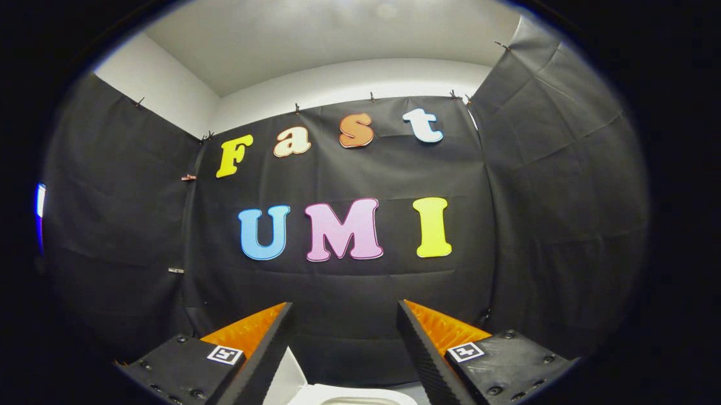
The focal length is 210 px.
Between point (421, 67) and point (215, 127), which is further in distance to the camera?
point (215, 127)

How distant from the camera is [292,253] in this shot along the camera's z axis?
36.45 inches

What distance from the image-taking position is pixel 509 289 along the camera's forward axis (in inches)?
26.50

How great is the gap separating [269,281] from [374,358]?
663 millimetres

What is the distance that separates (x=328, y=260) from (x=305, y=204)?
1.090 feet

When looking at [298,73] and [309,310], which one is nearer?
[309,310]

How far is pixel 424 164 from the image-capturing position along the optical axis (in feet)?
3.242

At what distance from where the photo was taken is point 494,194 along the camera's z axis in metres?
0.865

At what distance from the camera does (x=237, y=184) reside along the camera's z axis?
1.143 meters

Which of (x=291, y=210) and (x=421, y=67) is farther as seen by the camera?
(x=421, y=67)

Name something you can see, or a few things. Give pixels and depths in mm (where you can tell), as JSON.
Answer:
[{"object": "black cloth wall", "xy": [348, 291], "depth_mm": 827}, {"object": "lid", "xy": [283, 380]}]

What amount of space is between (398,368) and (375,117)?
1528 mm

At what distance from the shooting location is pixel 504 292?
69.3cm

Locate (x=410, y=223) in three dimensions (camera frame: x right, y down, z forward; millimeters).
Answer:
(218, 102, 892)

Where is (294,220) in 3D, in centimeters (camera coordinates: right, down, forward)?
(-31.7, 9.9, 98.2)

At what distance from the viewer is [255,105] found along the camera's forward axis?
170.2 centimetres

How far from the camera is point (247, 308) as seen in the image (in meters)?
0.870

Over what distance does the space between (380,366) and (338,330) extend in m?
0.296
